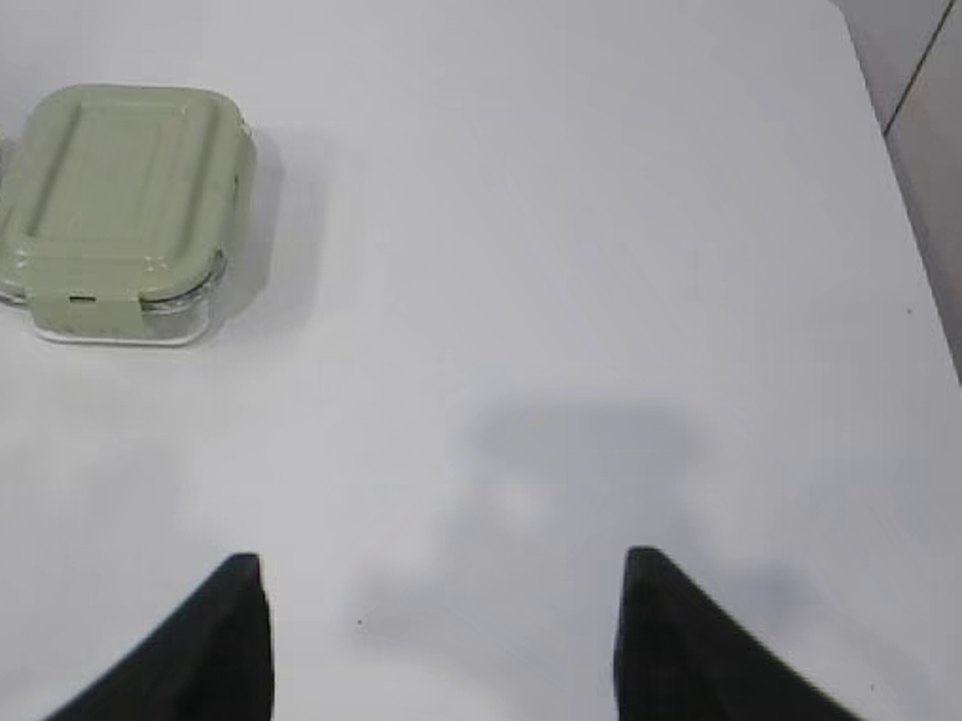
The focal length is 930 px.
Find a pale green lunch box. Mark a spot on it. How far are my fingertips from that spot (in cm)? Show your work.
Where the fingertips would meet: pixel (440, 614), depth ~ 12.1 cm
Pale green lunch box: pixel (114, 226), depth ~ 39.3 cm
Ahead = object depth - fingertip depth = 39.3 - 12.1 = 27.2 cm
Right of the fingertips ~ -14.0 cm
Down from the fingertips ~ -10.7 cm
Distance = sqrt(ahead**2 + right**2 + down**2) = sqrt(27.2**2 + (-14.0)**2 + (-10.7)**2) = 32.4 cm
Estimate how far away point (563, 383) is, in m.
0.436
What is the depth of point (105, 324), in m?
0.406
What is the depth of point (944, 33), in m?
0.693
